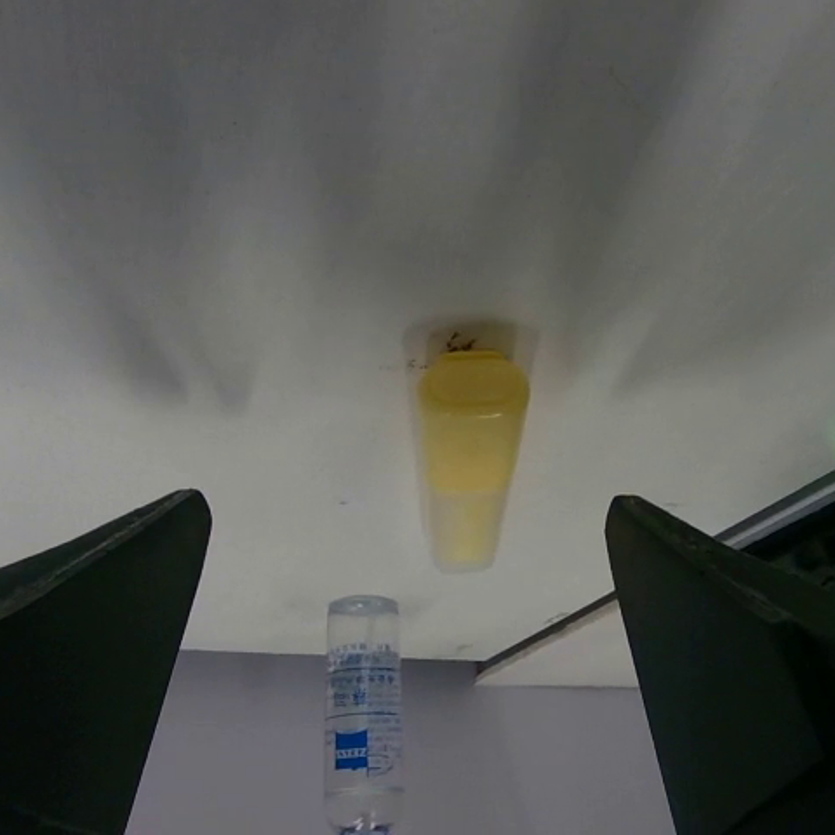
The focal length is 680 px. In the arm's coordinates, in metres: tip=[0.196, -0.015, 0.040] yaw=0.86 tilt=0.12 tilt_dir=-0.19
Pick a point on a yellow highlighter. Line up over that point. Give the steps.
Yellow highlighter: pixel (472, 392)
Going straight down, the gripper lands at: (404, 403)
Offset right in the image ≈ 0.014 m
Offset up in the image ≈ 0.020 m
Image right, in the arm's axes = (cos(yaw), sin(yaw)) = (cos(0.86), sin(0.86)) = (0.652, 0.758)
Image up, in the arm's axes = (-sin(yaw), cos(yaw)) = (-0.758, 0.652)
Move = offset right × image right + offset up × image up = 0.014 × (0.652, 0.758) + 0.020 × (-0.758, 0.652) = (-0.006, 0.024) m
Goal = tip + move = (0.196, -0.015) + (-0.006, 0.024) = (0.190, 0.009) m
Length of the move = √((-0.006)² + 0.024²) = 0.025 m
Already lined up (within 0.02 m)? 0.025 ≥ 0.02, so no
